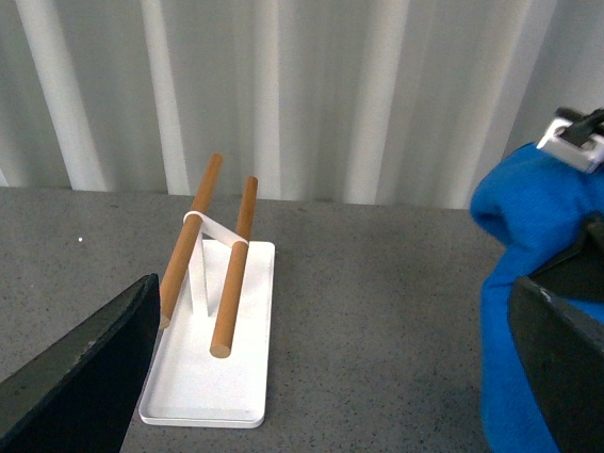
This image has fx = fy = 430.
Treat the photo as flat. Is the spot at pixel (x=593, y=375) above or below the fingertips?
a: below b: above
a
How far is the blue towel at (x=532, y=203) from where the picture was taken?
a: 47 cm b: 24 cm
b
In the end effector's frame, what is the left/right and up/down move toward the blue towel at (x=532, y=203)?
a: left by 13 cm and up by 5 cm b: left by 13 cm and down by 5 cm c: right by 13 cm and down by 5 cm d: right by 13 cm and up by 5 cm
c
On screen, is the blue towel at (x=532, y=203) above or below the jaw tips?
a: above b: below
a
